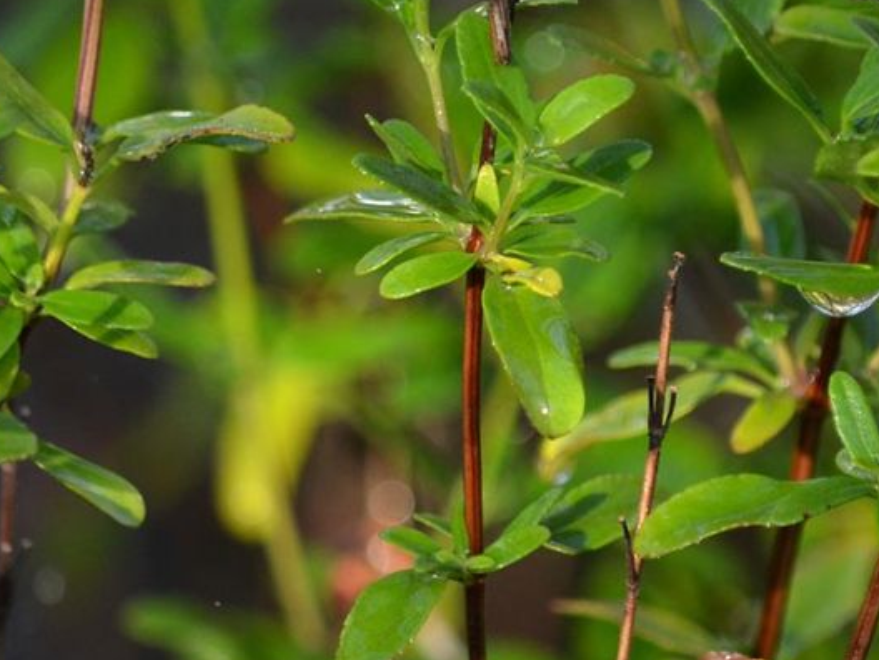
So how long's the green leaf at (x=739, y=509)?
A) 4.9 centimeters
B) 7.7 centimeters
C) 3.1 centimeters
C
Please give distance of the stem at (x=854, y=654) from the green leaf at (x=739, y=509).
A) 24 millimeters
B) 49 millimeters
A
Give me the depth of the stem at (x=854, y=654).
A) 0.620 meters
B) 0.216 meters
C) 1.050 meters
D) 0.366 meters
D
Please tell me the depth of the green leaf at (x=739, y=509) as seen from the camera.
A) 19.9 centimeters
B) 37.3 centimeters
B
